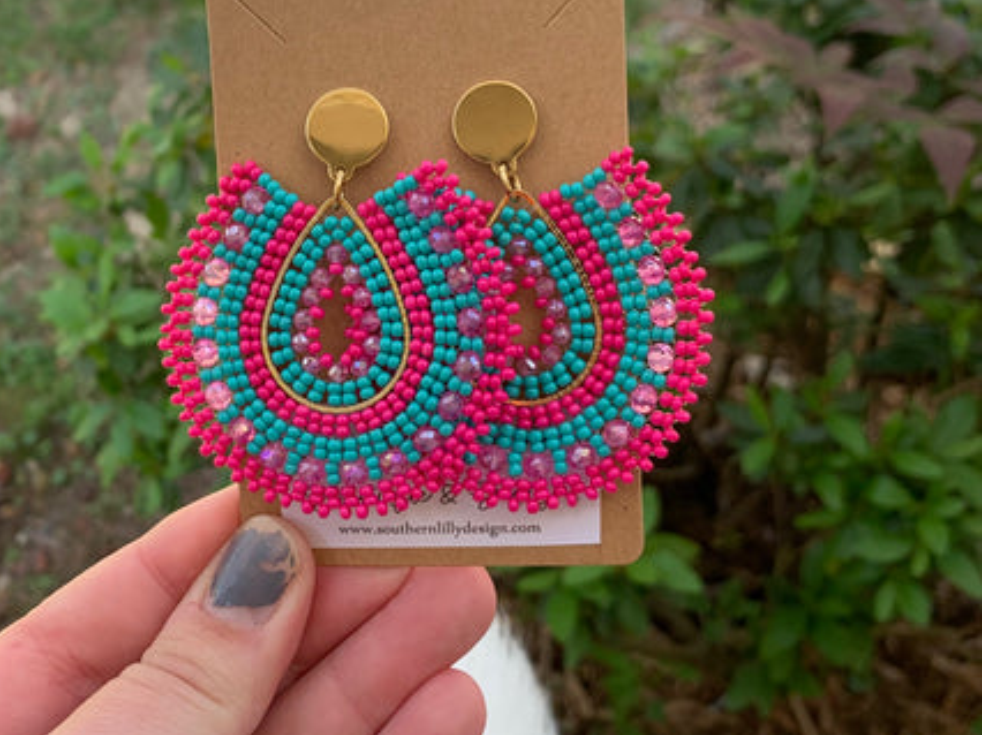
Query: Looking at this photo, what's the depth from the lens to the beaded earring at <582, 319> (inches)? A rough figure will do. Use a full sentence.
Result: Measured from the camera, the beaded earring at <582, 319> is 10 in away.
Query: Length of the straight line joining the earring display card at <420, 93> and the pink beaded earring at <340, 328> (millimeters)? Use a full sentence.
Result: The estimated distance from the pink beaded earring at <340, 328> to the earring display card at <420, 93> is 37 mm.
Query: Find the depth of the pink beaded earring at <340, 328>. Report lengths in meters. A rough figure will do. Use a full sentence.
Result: The pink beaded earring at <340, 328> has a depth from the camera of 0.27 m.
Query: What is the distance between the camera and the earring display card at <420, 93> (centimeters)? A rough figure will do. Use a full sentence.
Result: The earring display card at <420, 93> sits 26 cm from the camera.
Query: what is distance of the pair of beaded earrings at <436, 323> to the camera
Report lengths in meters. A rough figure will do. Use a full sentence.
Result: The camera is separated from the pair of beaded earrings at <436, 323> by 0.26 m.
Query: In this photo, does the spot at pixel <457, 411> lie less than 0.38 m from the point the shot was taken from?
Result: Yes.
